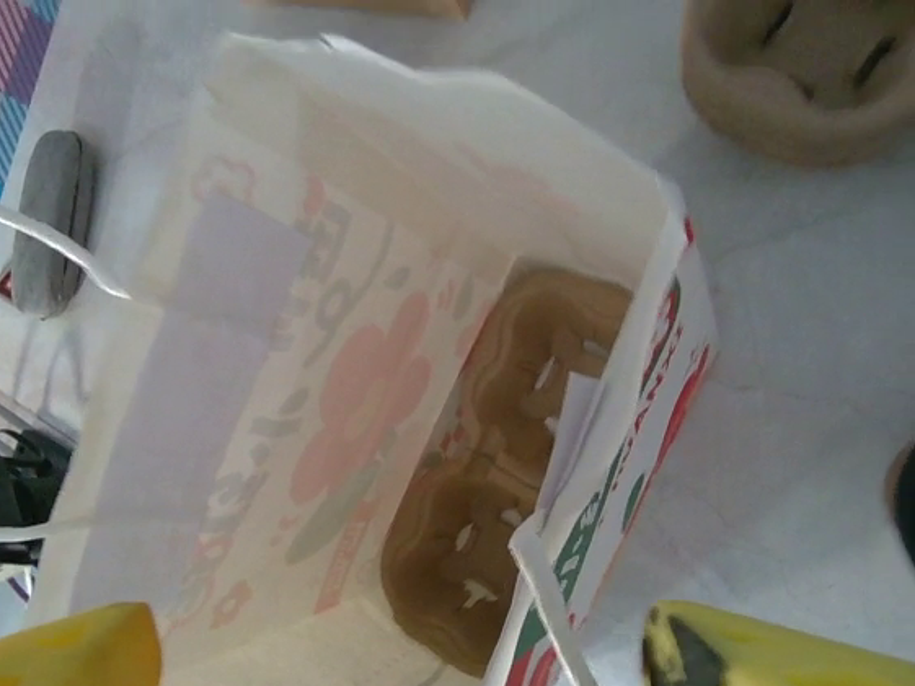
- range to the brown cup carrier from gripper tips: 0.261 m
